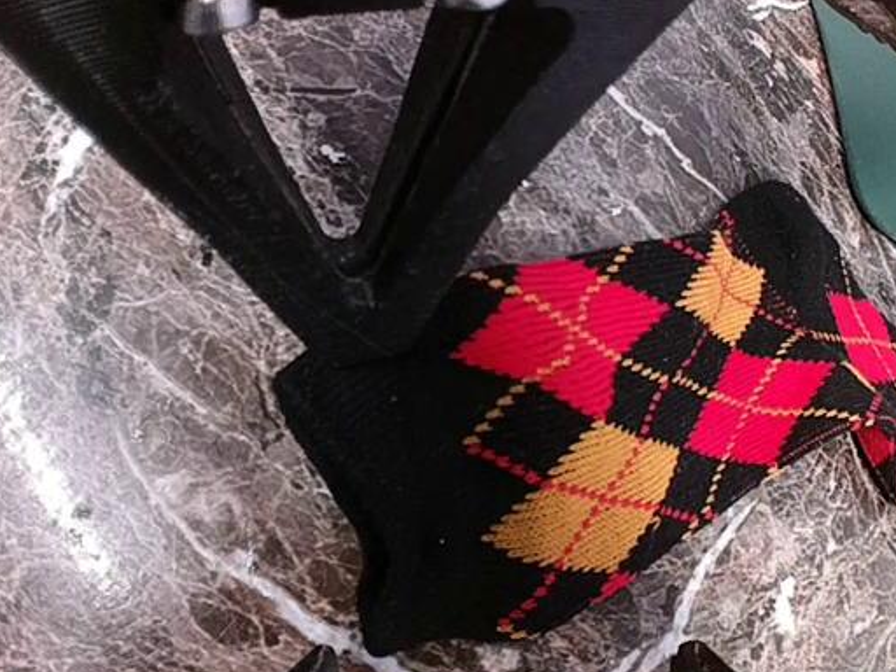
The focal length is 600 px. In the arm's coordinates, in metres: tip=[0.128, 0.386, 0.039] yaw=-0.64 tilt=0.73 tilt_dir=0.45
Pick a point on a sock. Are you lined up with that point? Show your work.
Sock: pixel (583, 405)
Going straight down, the gripper lands at: (472, 607)
Error right in the image ≈ 0.020 m
Error up in the image ≈ 0.041 m
Image right, in the arm's axes = (cos(yaw), sin(yaw)) = (cos(-0.64), sin(-0.64)) = (0.802, -0.597)
Image up, in the arm's axes = (-sin(yaw), cos(yaw)) = (0.597, 0.802)
Move = error right * image right + error up * image up = 0.020 * (0.802, -0.597) + 0.041 * (0.597, 0.802) = (0.041, 0.021) m
Goal = tip + move = (0.128, 0.386) + (0.041, 0.021) = (0.169, 0.407) m
Distance to move = sqrt(0.041^2 + 0.021^2) = 0.046 m
Lined up (within 0.02 m)? 0.046 >= 0.02, so no
